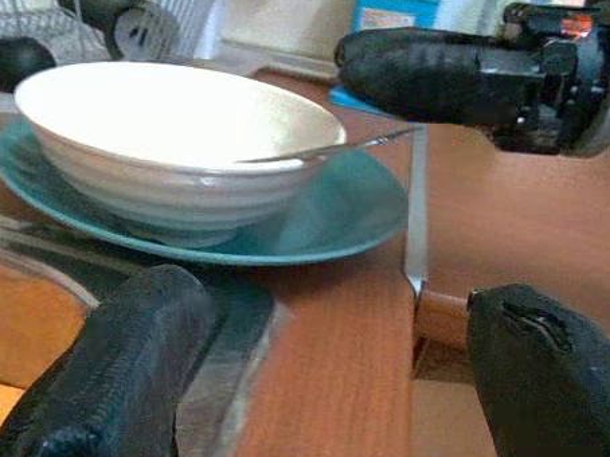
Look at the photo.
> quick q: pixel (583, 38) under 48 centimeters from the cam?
Yes
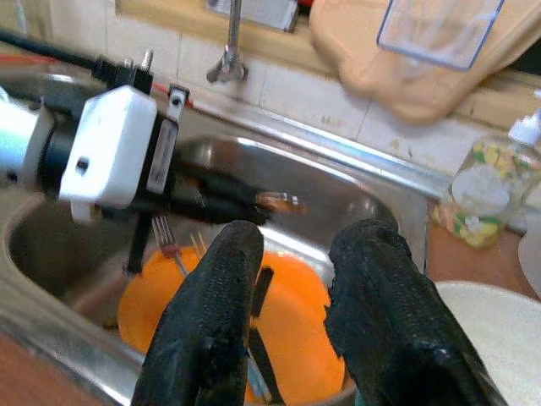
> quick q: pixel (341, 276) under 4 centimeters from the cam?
No
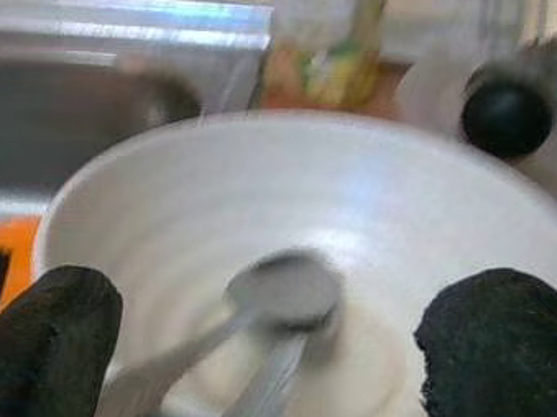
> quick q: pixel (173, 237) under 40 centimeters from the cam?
Yes
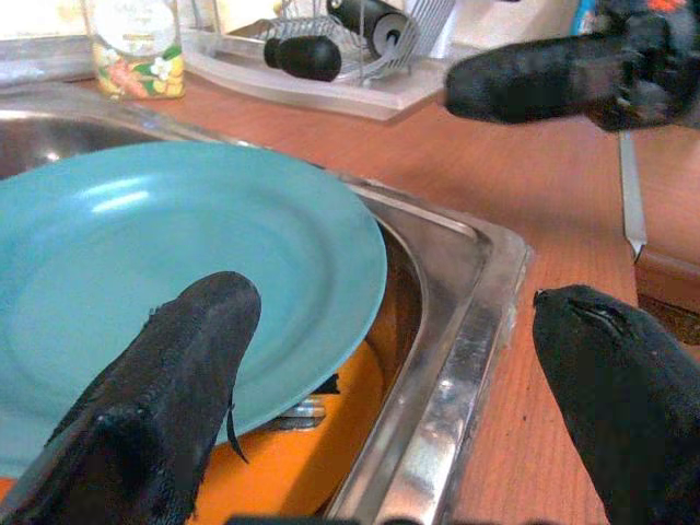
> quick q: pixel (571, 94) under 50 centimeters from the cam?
Yes
